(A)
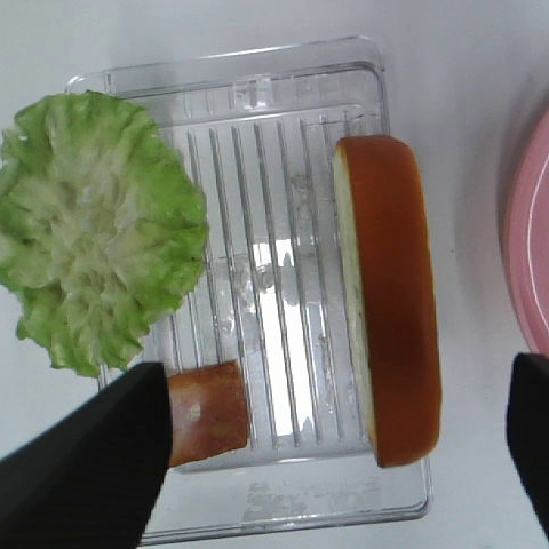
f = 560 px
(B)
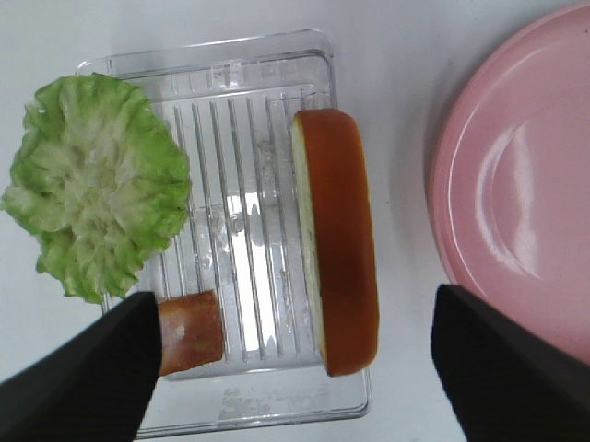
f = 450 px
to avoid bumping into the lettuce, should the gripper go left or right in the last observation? Right.
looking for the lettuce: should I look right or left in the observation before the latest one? Left.
